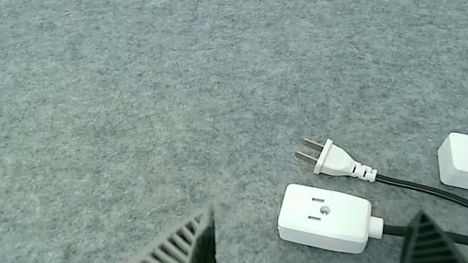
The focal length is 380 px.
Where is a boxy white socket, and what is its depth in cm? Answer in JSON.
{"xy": [327, 218], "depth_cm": 21.4}
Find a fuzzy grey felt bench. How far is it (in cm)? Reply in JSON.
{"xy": [113, 101], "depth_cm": 30.8}
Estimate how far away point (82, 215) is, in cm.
24.4
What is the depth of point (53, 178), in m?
0.263
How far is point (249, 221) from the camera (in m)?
0.237
